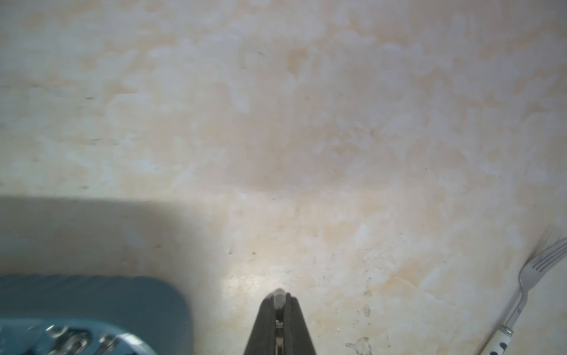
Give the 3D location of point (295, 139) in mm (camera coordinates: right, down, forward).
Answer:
(12, -34, 163)

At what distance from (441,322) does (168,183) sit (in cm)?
27.7

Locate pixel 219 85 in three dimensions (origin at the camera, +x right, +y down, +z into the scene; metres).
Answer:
(-0.047, -0.071, 0.155)

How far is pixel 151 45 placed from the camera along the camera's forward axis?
0.149m

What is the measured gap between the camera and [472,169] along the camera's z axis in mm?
174

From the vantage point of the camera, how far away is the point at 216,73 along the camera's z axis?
0.153 meters

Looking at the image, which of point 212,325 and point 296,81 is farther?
point 212,325

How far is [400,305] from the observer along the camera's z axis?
18.5 centimetres

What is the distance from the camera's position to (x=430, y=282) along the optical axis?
0.184 metres

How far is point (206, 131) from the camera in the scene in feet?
0.519

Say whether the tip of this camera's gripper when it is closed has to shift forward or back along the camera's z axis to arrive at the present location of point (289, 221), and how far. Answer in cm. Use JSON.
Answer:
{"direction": "forward", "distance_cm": 7.6}

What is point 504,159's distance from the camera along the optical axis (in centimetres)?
17.4

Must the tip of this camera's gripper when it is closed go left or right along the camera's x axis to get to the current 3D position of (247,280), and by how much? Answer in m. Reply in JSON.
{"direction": "left", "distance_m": 0.034}

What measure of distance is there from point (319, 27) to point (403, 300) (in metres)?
0.232

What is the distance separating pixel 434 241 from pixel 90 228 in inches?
11.69

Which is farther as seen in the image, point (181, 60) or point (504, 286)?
point (504, 286)

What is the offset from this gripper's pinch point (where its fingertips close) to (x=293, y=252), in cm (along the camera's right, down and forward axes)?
(0.7, 0.5, 8.0)

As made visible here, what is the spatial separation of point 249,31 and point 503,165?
24.0cm

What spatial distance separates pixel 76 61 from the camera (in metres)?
0.147

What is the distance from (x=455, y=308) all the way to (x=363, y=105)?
0.654ft

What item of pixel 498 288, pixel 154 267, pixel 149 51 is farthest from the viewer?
pixel 498 288

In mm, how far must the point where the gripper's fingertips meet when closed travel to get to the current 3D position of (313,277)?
91

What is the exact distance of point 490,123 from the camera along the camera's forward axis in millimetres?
169

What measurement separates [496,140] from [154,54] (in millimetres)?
289

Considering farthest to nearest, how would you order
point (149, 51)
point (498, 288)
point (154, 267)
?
point (498, 288), point (154, 267), point (149, 51)

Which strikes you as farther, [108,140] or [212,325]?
[212,325]

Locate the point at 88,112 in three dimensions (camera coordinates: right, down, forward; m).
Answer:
(-0.147, -0.051, 0.152)
